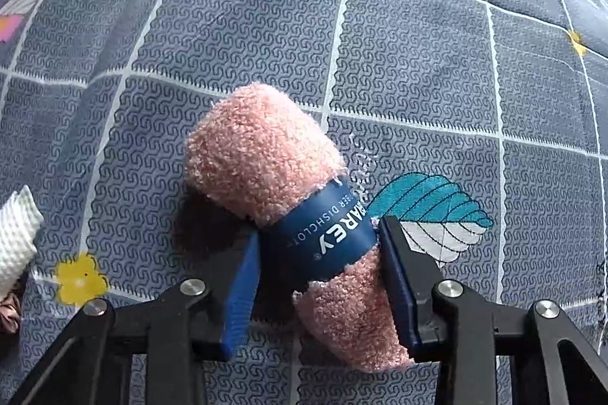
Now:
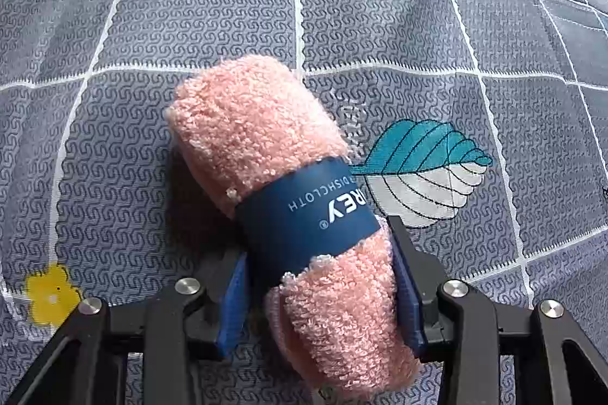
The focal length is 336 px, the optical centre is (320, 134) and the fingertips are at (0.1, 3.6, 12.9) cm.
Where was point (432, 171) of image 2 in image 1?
[430, 224]
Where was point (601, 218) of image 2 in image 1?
[587, 292]
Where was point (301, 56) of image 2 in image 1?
[330, 93]
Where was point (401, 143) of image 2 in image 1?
[406, 194]
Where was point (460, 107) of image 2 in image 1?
[472, 169]
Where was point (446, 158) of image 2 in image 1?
[446, 216]
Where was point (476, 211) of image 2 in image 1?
[466, 267]
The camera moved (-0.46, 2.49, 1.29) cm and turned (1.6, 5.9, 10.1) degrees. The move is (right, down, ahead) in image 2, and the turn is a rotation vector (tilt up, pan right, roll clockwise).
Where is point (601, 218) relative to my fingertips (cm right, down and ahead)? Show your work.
Match in image 1: (587, 292)
Lens distortion: too large to triangulate
Depth ~ 15.3 cm
Right of the camera ~ 18.0 cm
Down from the camera ~ 5.4 cm
From the fingertips = (right, down, depth) - fingertips = (18.0, 5.4, 15.3) - (0.1, 3.6, 12.9) = (17.9, 1.8, 2.4) cm
Between the fingers? no
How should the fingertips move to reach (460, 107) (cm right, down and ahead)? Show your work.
Match in image 1: (472, 169)
Lens distortion: too large to triangulate
Depth ~ 16.6 cm
Right of the camera ~ 7.4 cm
Down from the camera ~ -1.5 cm
From the fingertips = (right, down, depth) - fingertips = (7.4, -1.5, 16.6) - (0.1, 3.6, 12.9) = (7.3, -5.1, 3.7) cm
Between the fingers? no
